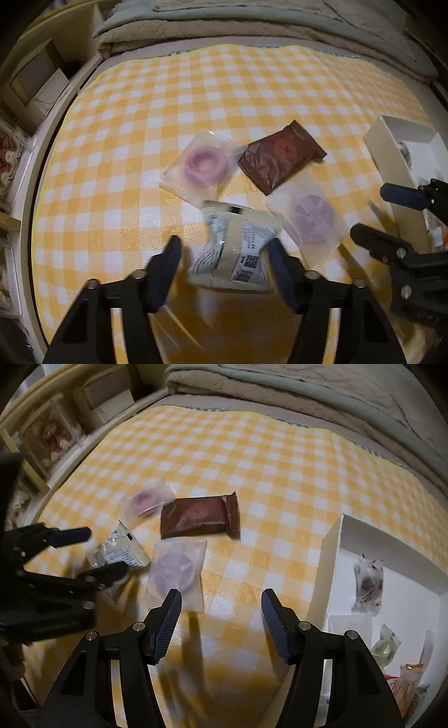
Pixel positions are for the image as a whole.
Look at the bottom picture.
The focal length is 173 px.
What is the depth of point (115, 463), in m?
0.244
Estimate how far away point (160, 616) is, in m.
0.081
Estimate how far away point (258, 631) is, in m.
0.138
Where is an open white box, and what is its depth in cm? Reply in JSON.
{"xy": [331, 555], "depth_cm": 12.5}
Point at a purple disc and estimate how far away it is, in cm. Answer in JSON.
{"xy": [176, 571], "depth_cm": 16.3}
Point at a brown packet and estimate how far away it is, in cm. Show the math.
Pixel: (198, 518)
Endpoints: (160, 515), (240, 515)
Size in pixels = 240 − 160 = 80 px
Real size ≈ 9.1 cm
Depth = focal length × real size / size in pixels = 173 × 9.1 / 80 = 19.7 cm
